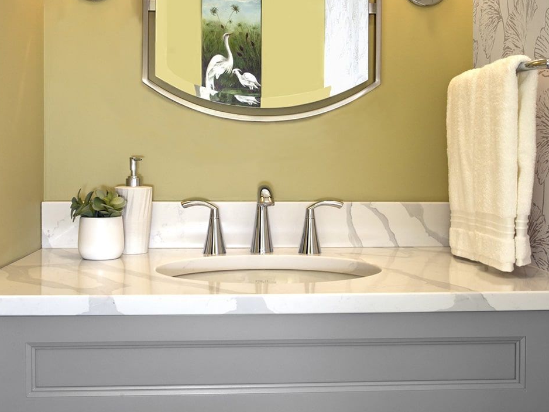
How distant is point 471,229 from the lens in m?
1.24

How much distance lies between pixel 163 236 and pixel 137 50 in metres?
0.47

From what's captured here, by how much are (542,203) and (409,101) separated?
18.2 inches

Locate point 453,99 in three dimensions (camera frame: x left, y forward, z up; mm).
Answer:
(-408, 1318, 242)

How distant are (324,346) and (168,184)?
26.9 inches

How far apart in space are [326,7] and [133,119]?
565 millimetres

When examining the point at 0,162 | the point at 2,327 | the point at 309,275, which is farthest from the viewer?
the point at 309,275

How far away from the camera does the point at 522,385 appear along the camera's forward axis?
38.6 inches

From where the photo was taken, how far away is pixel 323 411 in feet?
3.14

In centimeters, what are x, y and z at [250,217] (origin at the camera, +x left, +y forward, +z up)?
(6, 147, -3)

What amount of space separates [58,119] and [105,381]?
76 cm

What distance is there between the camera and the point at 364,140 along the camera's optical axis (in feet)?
4.93

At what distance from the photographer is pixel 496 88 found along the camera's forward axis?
110cm

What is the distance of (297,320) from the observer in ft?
3.10

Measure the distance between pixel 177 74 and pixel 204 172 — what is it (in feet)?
0.83

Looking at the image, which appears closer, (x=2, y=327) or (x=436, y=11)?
(x=2, y=327)

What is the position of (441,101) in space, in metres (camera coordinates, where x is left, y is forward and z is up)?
(-0.44, 1.51, 0.27)

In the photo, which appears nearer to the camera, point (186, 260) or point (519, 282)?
point (519, 282)

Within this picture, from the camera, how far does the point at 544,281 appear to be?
1.07m

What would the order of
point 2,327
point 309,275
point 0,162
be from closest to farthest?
point 2,327 < point 0,162 < point 309,275

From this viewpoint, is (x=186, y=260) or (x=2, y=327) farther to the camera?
(x=186, y=260)

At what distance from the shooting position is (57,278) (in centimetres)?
106

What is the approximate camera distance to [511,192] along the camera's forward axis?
1073 millimetres
